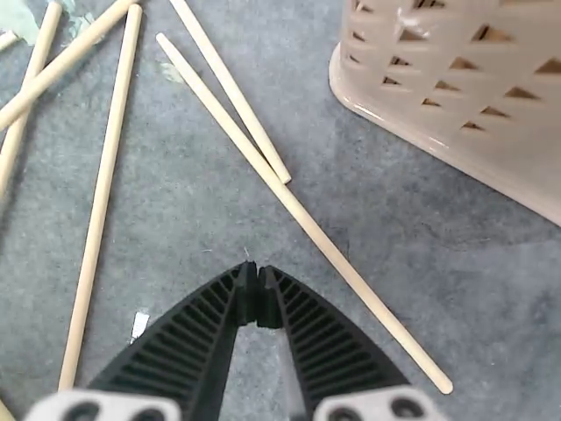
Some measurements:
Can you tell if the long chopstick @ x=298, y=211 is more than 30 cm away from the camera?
no
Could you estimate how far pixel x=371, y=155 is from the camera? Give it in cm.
17.1 cm
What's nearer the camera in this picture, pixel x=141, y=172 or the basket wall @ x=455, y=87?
the basket wall @ x=455, y=87
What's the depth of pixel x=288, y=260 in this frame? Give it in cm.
17.1 cm
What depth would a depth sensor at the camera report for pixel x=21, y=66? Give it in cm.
18.8 cm
